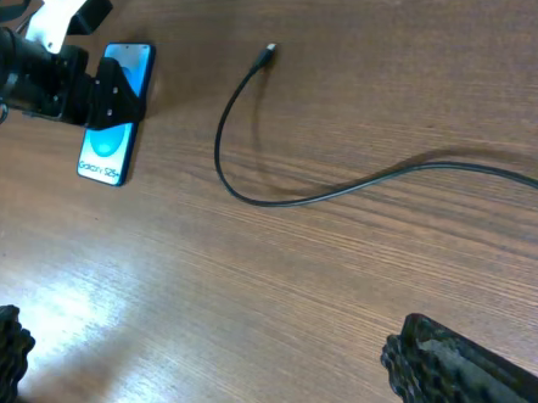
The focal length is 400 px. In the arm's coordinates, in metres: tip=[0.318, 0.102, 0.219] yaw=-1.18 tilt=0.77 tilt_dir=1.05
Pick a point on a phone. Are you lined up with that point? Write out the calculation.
Phone: at (107, 147)
Going straight down, the gripper lands at: (374, 274)
Gap right in the picture ~ -0.270 m
Gap up in the picture ~ 0.127 m
Picture right, in the arm's axes = (cos(yaw), sin(yaw)) = (cos(-1.18), sin(-1.18)) = (0.381, -0.925)
Picture up, in the arm's axes = (-sin(yaw), cos(yaw)) = (0.925, 0.381)
Move = gap right * picture right + gap up * picture up = -0.270 * (0.381, -0.925) + 0.127 * (0.925, 0.381) = (0.015, 0.298) m
Target = tip + move = (0.318, 0.102) + (0.015, 0.298) = (0.333, 0.400) m
Length of the move = sqrt(0.015**2 + 0.298**2) = 0.298 m
Lined up (within 0.02 m)? 0.298 >= 0.02, so no
